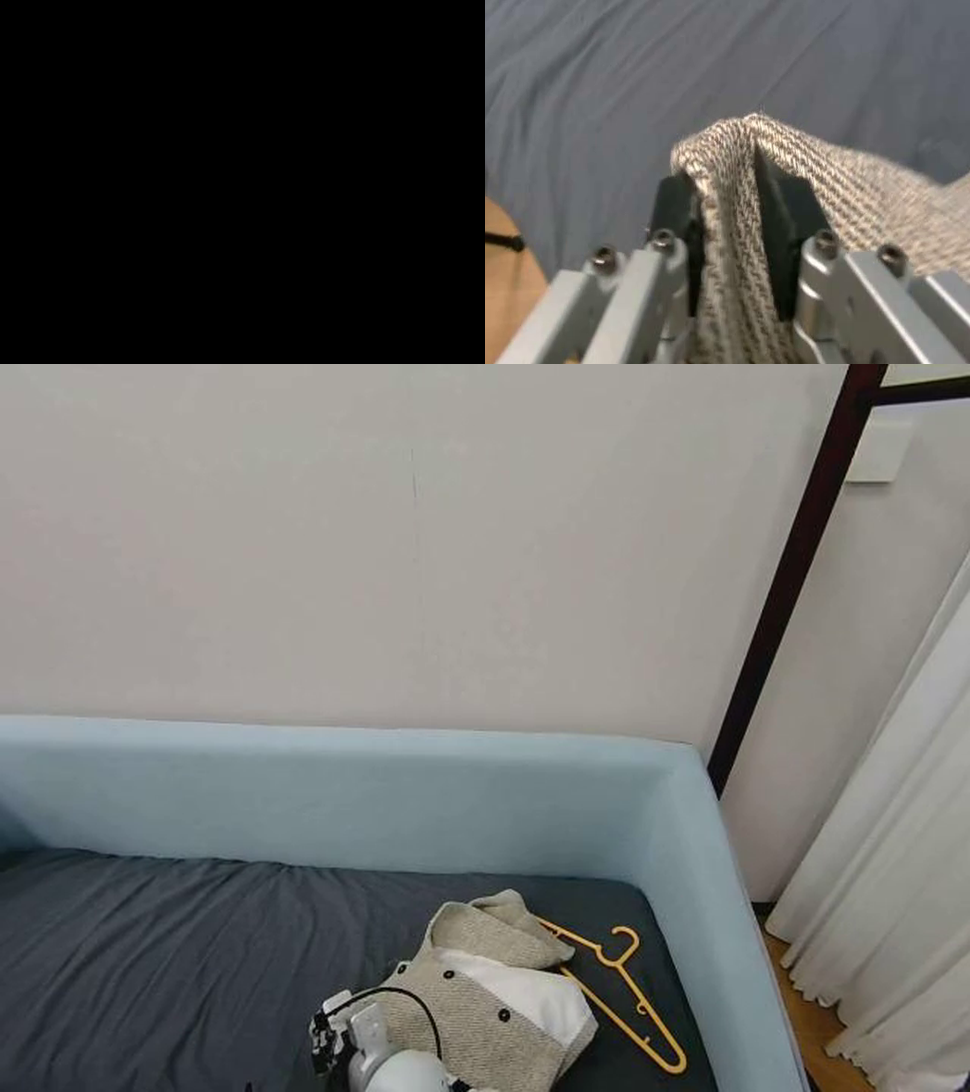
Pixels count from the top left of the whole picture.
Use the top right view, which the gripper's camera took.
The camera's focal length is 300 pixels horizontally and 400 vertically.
The distance from the camera to the spot at <673, 15> comes out to 14.2 inches.
The spot at <801, 51> has a depth from the camera of 12.6 inches.
The estimated depth of the spot at <781, 82> from the camera is 12.0 inches.
Of the spot at <932, 23> and the spot at <640, 227>, the more distant from the viewpoint is the spot at <932, 23>.
